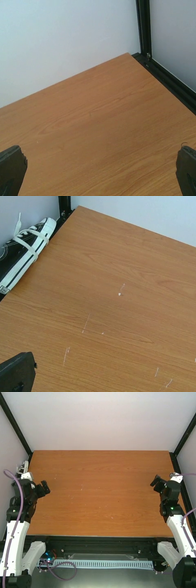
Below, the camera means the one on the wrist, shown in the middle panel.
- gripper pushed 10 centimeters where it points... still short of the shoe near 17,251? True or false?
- True.
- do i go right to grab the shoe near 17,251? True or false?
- False.
